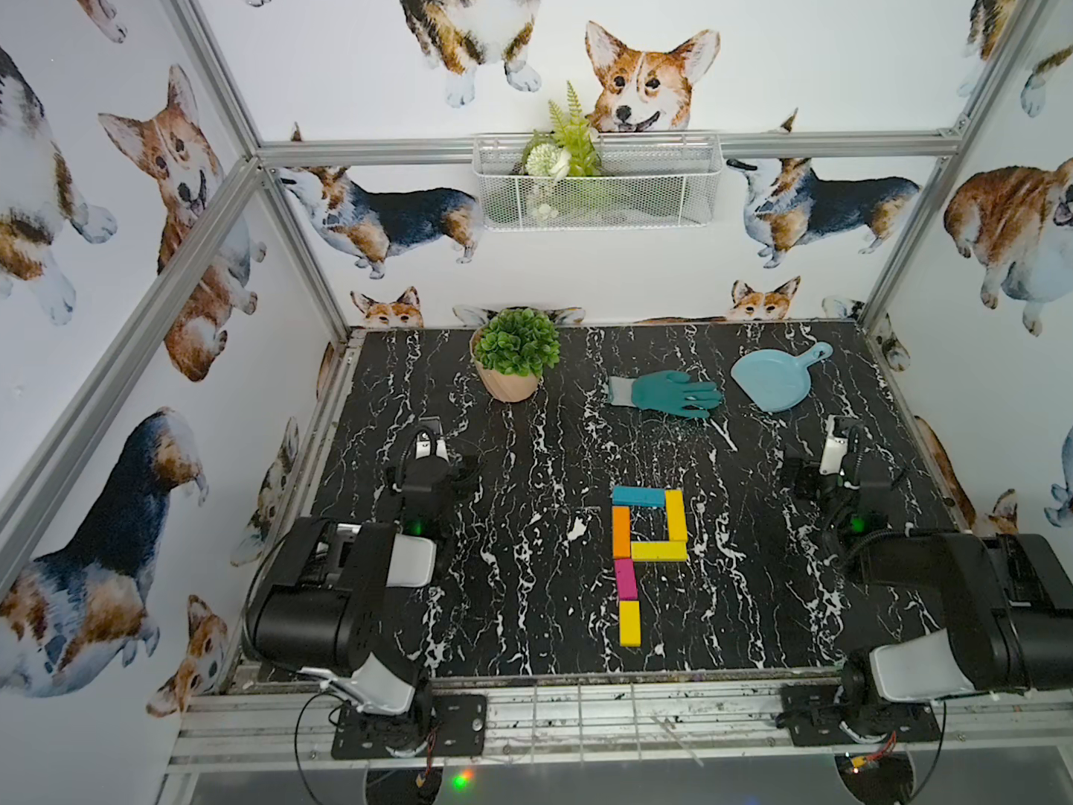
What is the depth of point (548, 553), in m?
0.91
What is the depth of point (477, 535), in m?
0.93
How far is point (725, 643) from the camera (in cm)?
82.6
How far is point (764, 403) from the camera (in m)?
1.10
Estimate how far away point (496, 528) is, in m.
0.94
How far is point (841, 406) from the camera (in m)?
1.10
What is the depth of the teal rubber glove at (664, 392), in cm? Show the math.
Endpoints: (607, 383), (720, 400)
Physical size ≈ 22.8 cm
Apparent size = √((720 - 607)² + (400 - 383)²) = 114 px
Focal length ≈ 560 px
Distance = focal length × physical size / apparent size = 560 × 22.8 / 114 = 112.0 cm
